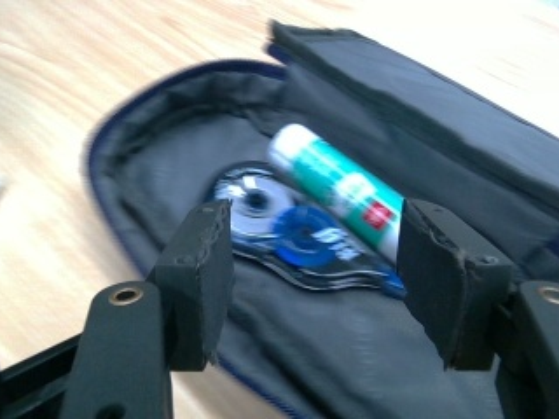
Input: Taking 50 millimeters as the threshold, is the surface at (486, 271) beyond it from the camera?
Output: yes
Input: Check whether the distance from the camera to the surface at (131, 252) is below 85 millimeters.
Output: no
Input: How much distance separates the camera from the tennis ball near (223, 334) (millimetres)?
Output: I'd need a view that shows the tennis ball, and this one doesn't.
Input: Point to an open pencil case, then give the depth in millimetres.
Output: (179, 164), 192 millimeters
